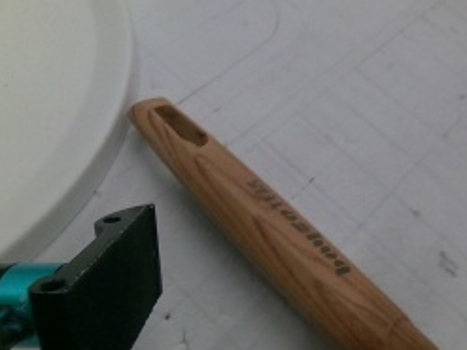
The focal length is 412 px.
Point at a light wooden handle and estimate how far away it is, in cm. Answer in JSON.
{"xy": [293, 256], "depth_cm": 11.3}
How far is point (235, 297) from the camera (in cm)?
12.6
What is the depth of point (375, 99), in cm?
17.5
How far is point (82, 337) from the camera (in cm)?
6.5
